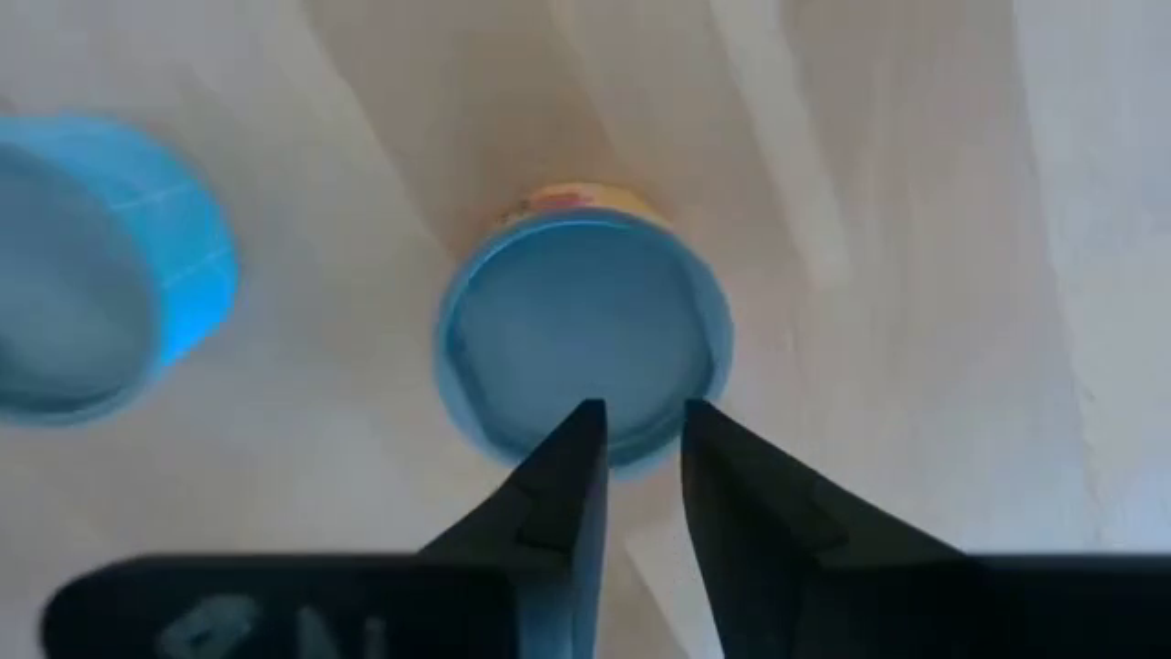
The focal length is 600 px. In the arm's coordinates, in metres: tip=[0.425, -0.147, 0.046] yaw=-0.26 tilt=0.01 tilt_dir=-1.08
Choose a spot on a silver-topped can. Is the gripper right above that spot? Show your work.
Silver-topped can: pixel (586, 339)
Where the gripper would land: (628, 347)
Error right in the image ≈ -0.011 m
Error up in the image ≈ 0.002 m
Image right, in the arm's axes = (cos(yaw), sin(yaw)) = (cos(-0.26), sin(-0.26)) = (0.966, -0.257)
Image up, in the arm's axes = (-sin(yaw), cos(yaw)) = (0.257, 0.966)
Move = error right · image right + error up · image up = -0.011 · (0.966, -0.257) + 0.002 · (0.257, 0.966) = (-0.010, 0.005) m
New position = tip + move = (0.425, -0.147) + (-0.010, 0.005) = (0.415, -0.142) m
Length of the move = √((-0.010)² + 0.005²) = 0.011 m
Lined up (within 0.02 m)? 0.011 < 0.02, so yes
